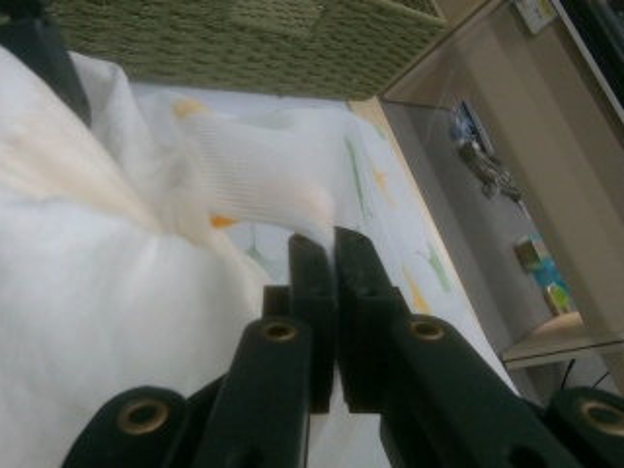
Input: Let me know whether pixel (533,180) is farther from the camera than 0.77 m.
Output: yes
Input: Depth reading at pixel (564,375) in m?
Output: about 1.77 m
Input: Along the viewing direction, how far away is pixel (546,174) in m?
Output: about 1.40 m
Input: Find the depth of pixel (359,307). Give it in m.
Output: about 0.08 m
